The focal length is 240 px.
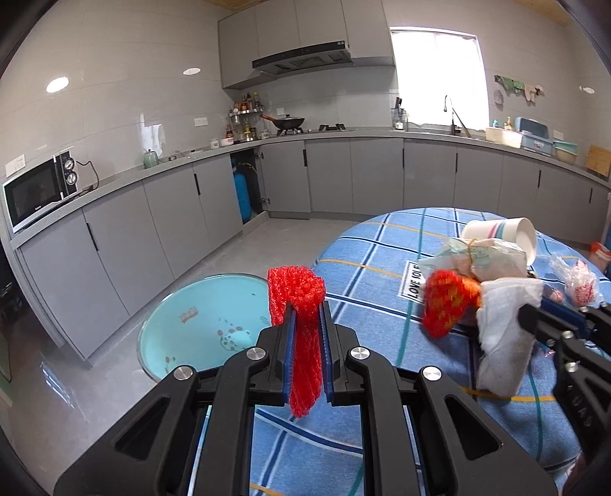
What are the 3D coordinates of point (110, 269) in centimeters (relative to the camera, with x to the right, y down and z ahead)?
(-98.4, 9.3, 88.3)

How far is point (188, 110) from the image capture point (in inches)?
68.00

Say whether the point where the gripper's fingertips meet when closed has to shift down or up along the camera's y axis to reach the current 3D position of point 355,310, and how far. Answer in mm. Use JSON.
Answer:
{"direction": "down", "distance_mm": 31}

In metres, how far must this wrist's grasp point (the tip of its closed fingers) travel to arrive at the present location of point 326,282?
0.18

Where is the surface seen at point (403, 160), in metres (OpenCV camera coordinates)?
(0.746, -0.695, 1.613)

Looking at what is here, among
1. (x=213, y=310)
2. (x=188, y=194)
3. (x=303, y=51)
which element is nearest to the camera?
(x=213, y=310)

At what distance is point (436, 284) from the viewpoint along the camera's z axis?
20.1 centimetres

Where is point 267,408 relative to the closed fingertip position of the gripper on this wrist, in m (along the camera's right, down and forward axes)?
(-0.038, 0.121, 0.062)

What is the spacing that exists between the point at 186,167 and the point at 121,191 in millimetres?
478

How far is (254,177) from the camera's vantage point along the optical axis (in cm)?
217.8

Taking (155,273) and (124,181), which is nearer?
(124,181)

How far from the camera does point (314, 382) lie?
0.14m

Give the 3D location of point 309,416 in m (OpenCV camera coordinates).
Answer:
(0.003, 0.146, 0.170)

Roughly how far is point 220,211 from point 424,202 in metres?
1.59

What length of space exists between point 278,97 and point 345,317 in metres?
2.69

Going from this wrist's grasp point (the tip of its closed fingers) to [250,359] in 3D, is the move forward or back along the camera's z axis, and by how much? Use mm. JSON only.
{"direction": "back", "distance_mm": 57}

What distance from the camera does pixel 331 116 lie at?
2.13m

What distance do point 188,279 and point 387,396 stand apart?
5.266ft

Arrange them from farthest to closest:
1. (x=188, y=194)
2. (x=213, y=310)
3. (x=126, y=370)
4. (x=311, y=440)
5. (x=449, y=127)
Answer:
(x=449, y=127)
(x=188, y=194)
(x=126, y=370)
(x=213, y=310)
(x=311, y=440)

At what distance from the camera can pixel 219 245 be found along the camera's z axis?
168.7 cm

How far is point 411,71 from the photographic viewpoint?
5.324ft

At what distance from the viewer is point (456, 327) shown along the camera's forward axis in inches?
8.37

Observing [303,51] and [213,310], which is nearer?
[213,310]

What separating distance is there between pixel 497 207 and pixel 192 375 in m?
2.17

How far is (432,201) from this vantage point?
1676 mm

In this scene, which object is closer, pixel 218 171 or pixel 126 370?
pixel 126 370

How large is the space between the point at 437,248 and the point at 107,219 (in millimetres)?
1297
